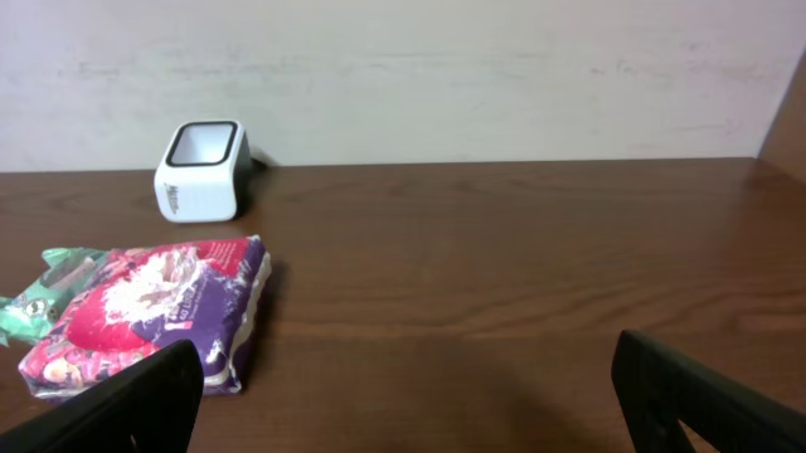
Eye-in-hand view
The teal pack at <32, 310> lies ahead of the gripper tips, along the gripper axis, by 16.2cm.
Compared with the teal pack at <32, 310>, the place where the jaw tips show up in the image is lower.
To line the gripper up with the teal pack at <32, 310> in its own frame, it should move 26.1cm to the left and 10.3cm down.
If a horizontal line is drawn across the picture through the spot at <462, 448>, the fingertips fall above it.
